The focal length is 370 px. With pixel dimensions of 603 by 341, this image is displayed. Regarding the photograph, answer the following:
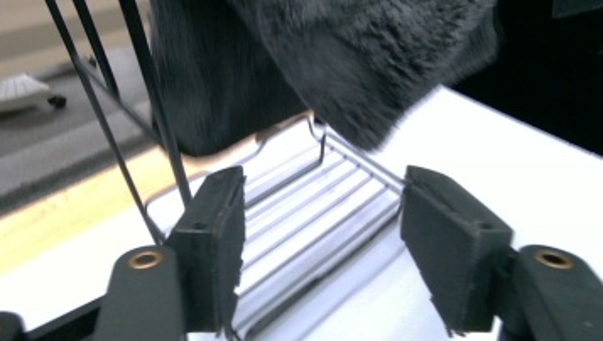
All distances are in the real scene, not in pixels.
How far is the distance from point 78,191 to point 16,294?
133mm

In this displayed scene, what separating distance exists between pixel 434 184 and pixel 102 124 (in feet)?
0.670

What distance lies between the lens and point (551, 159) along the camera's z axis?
44.3 cm

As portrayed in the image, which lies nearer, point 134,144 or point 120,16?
point 120,16

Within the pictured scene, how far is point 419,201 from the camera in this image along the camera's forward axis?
0.090 meters

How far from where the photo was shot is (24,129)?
1.405 m

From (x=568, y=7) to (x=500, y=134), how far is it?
304mm

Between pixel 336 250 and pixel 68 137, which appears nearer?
pixel 336 250

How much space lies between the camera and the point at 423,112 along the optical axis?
508 millimetres

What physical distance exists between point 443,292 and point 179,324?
0.057 metres

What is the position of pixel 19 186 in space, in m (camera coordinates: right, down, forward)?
(-0.960, 0.054, 1.189)

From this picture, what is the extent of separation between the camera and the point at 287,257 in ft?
1.059

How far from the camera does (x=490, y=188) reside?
0.402 meters

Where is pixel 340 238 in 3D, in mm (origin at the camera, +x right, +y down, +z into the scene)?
(36, 64, 342)

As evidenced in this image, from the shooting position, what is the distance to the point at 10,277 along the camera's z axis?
0.962 ft

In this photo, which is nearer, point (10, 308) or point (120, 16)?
point (10, 308)

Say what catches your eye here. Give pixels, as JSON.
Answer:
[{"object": "rack", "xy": [176, 166]}]

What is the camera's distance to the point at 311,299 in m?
0.294
